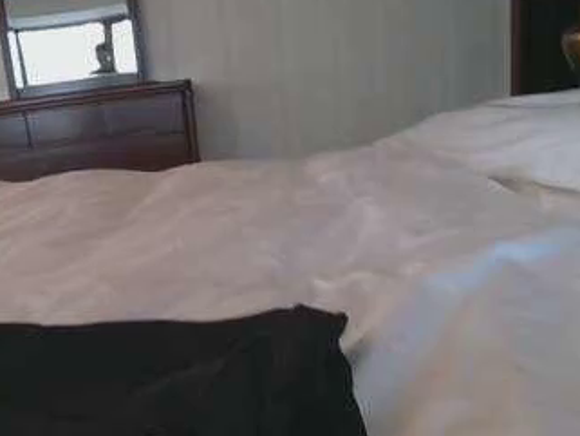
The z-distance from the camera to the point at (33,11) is 11 feet.
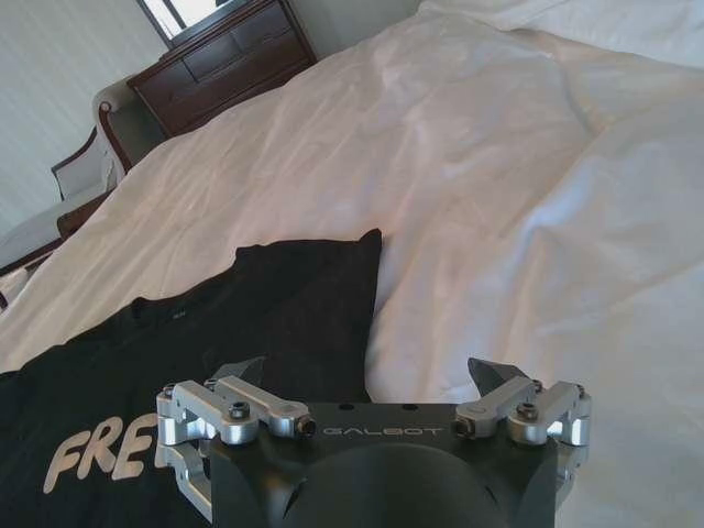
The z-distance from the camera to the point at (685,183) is 1 foot.
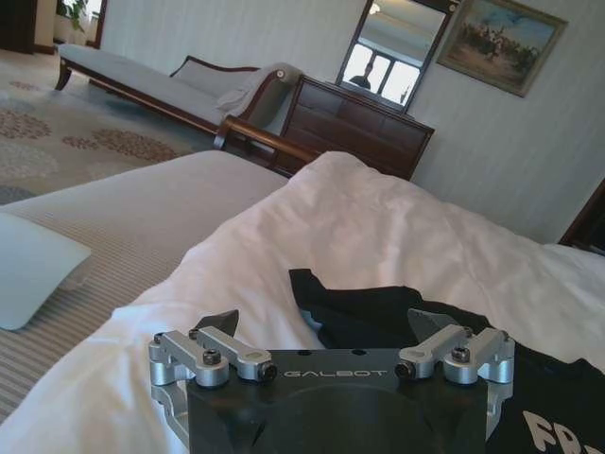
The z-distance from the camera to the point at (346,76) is 11 feet.
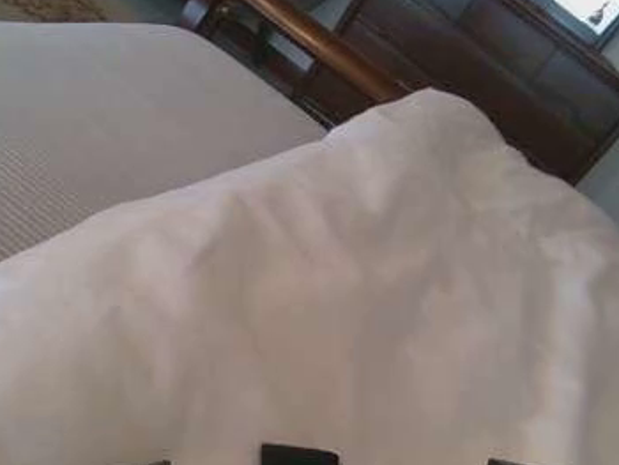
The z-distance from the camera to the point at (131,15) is 9 feet.
